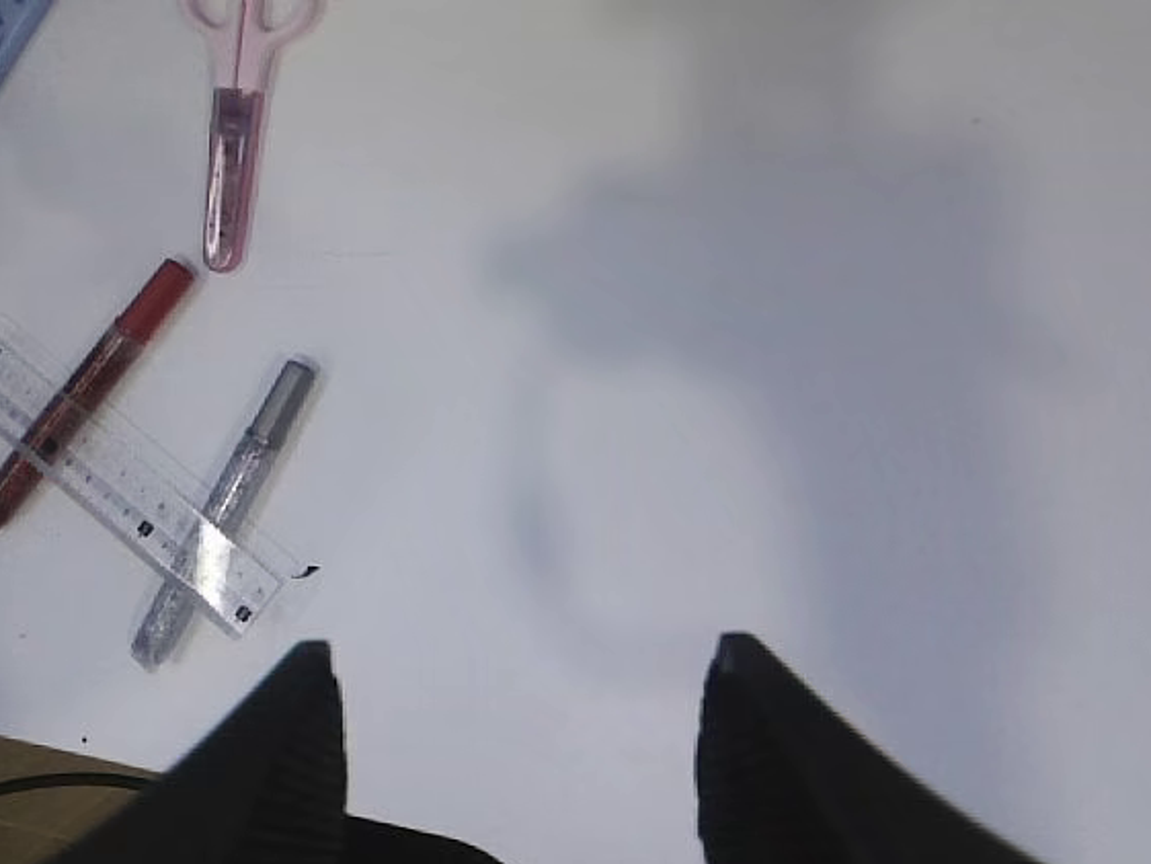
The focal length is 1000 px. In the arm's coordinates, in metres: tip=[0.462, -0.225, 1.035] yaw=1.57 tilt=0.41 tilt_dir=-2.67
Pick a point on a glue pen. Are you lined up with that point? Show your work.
Glue pen: pixel (136, 327)
Spot straight below the gripper: (633, 480)
Offset right in the image: about -0.189 m
Offset up in the image: about 0.058 m
Image right, in the arm's axes = (cos(yaw), sin(yaw)) = (cos(1.57), sin(1.57)) = (0.001, 1.000)
Image up, in the arm's axes = (-sin(yaw), cos(yaw)) = (-1.000, 0.001)
Move = offset right * image right + offset up * image up = -0.189 * (0.001, 1.000) + 0.058 * (-1.000, 0.001) = (-0.058, -0.189) m
Goal = tip + move = (0.462, -0.225) + (-0.058, -0.189) = (0.404, -0.414) m
Length of the move = sqrt((-0.058)^2 + (-0.189)^2) = 0.198 m
Lined up (within 0.02 m)? 0.198 >= 0.02, so no
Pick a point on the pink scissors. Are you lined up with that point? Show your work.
Pink scissors: pixel (241, 42)
Spot straight below the gripper: (633, 480)
Offset right in the image: about -0.150 m
Offset up in the image: about 0.166 m
Image right, in the arm's axes = (cos(yaw), sin(yaw)) = (cos(1.57), sin(1.57)) = (0.001, 1.000)
Image up, in the arm's axes = (-sin(yaw), cos(yaw)) = (-1.000, 0.001)
Move = offset right * image right + offset up * image up = -0.150 * (0.001, 1.000) + 0.166 * (-1.000, 0.001) = (-0.166, -0.150) m
Goal = tip + move = (0.462, -0.225) + (-0.166, -0.150) = (0.296, -0.375) m
Length of the move = sqrt((-0.166)^2 + (-0.150)^2) = 0.224 m
Lined up (within 0.02 m)? 0.224 >= 0.02, so no
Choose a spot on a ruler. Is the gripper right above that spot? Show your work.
Ruler: pixel (107, 470)
Spot straight below the gripper: (633, 480)
Offset right in the image: about -0.202 m
Offset up in the image: about 0.003 m
Image right, in the arm's axes = (cos(yaw), sin(yaw)) = (cos(1.57), sin(1.57)) = (0.001, 1.000)
Image up, in the arm's axes = (-sin(yaw), cos(yaw)) = (-1.000, 0.001)
Move = offset right * image right + offset up * image up = -0.202 * (0.001, 1.000) + 0.003 * (-1.000, 0.001) = (-0.003, -0.202) m
Goal = tip + move = (0.462, -0.225) + (-0.003, -0.202) = (0.459, -0.427) m
Length of the move = sqrt((-0.003)^2 + (-0.202)^2) = 0.202 m
Lined up (within 0.02 m)? 0.202 >= 0.02, so no
